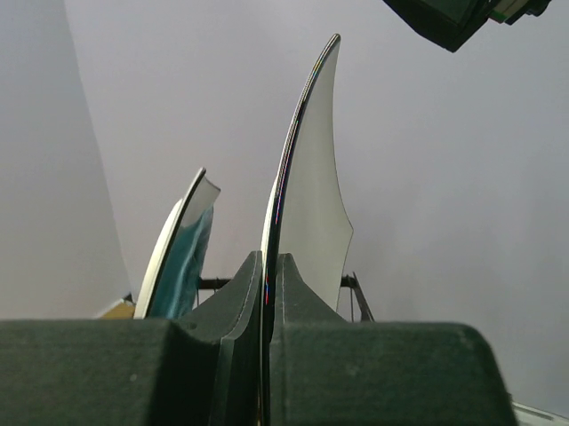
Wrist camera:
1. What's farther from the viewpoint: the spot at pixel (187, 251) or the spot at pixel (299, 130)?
the spot at pixel (187, 251)
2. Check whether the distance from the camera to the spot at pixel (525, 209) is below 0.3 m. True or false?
false
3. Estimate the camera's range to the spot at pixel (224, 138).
0.611 m
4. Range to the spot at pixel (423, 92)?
0.471 m
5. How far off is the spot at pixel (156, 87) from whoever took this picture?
0.621 m
